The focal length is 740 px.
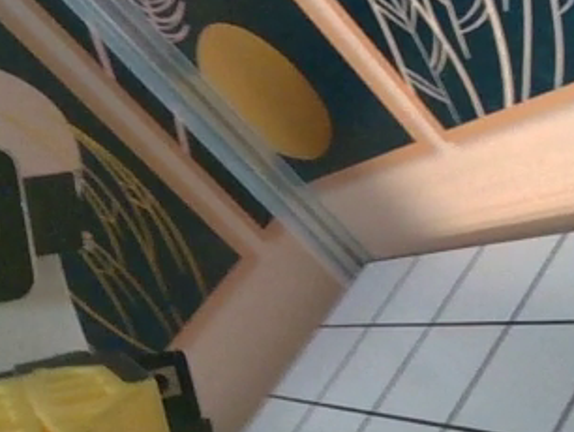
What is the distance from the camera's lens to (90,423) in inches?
5.01

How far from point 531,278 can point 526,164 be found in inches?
3.86

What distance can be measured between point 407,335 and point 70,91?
0.446 metres

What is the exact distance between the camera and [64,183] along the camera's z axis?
213 millimetres

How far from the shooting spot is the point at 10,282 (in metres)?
0.193

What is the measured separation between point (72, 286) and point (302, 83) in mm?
321

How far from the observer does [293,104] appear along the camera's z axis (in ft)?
2.568

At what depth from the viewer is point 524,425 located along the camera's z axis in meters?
0.478

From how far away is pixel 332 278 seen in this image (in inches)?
36.59

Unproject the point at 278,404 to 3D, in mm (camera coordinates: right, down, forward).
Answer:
(-9, 199, 769)

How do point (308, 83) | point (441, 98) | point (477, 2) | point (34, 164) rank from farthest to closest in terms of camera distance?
1. point (34, 164)
2. point (308, 83)
3. point (441, 98)
4. point (477, 2)

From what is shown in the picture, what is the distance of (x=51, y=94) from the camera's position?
0.809m

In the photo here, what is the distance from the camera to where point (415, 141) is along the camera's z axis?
70.3 centimetres

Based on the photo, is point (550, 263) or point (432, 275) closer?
point (550, 263)

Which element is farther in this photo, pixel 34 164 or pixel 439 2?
pixel 34 164

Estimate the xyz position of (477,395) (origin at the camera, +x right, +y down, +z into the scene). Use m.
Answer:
(0.141, 0.133, 0.539)

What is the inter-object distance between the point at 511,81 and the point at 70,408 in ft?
1.661

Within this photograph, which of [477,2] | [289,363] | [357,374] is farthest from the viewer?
[289,363]

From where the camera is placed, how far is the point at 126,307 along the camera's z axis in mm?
811

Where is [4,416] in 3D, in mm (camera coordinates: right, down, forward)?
(-55, 39, 141)

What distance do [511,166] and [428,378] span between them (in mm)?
196

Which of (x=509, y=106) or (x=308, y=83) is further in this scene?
(x=308, y=83)

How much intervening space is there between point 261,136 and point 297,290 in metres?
0.189
